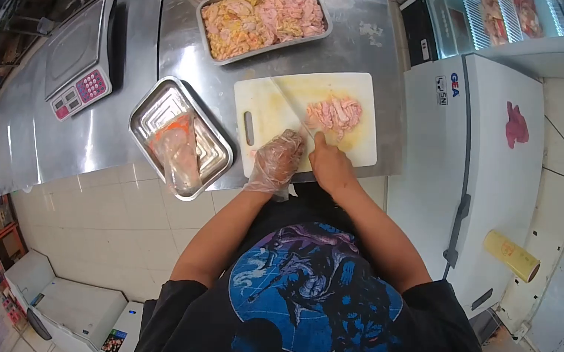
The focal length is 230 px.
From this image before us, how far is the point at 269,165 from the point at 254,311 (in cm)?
32.6

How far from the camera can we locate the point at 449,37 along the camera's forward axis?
0.82m

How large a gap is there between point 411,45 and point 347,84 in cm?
113.7

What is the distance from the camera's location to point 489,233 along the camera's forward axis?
657mm

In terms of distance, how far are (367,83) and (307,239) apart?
0.42 m

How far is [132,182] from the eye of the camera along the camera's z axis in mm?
1466

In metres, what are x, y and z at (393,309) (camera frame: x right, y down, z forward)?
(0.124, 0.150, 0.201)

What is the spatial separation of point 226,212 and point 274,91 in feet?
1.01

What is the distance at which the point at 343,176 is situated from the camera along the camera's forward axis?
18.59 inches

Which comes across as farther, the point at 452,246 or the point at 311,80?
the point at 452,246

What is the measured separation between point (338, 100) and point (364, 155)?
16.0 cm

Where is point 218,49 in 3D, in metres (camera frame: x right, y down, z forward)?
(-0.158, -0.309, 0.480)

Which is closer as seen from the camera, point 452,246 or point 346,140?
point 346,140

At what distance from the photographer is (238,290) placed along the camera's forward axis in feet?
0.85

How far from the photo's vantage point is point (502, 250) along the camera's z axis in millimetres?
552

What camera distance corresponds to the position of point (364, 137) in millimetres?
554

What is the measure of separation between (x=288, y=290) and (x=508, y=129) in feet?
3.28

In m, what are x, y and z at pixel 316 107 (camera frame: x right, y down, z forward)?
(0.081, -0.168, 0.533)

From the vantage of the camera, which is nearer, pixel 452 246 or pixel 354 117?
pixel 354 117

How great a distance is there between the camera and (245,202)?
453 millimetres

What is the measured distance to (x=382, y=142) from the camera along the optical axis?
556mm
